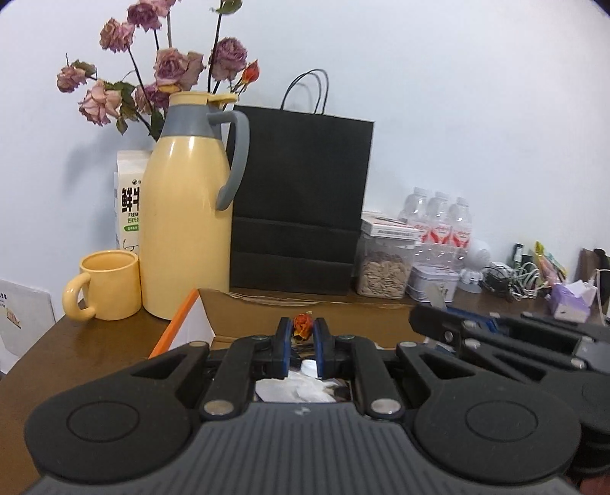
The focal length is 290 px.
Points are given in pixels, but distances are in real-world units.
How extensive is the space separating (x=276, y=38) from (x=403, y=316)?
60.4 cm

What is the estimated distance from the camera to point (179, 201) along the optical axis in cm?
33.0

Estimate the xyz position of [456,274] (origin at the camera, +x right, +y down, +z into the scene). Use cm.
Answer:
(33.2, 4.3, 55.4)

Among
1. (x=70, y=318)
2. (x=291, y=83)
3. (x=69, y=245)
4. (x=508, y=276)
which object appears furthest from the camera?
(x=508, y=276)

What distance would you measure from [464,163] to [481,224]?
0.18m

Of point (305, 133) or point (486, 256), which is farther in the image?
point (486, 256)

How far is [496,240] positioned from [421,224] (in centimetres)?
30.9

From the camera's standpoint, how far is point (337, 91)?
1.779 feet

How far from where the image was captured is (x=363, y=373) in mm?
77

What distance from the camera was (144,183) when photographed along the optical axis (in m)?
0.33

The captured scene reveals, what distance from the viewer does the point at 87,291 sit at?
30.8 centimetres

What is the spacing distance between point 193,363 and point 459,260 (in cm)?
69.4

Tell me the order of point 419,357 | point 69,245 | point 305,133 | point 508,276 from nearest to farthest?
point 419,357 → point 305,133 → point 69,245 → point 508,276

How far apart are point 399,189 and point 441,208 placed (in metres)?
0.12

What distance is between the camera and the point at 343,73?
530mm

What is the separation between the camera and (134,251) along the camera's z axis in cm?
41.7

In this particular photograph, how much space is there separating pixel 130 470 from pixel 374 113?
66.5 centimetres

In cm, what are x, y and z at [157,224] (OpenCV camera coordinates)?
(-18.9, -4.0, 33.5)

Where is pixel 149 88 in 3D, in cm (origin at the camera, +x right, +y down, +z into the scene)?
(-22.8, -24.6, 32.3)

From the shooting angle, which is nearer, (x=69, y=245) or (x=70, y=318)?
(x=70, y=318)

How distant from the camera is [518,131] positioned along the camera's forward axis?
1.968ft

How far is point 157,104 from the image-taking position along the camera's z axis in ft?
1.14
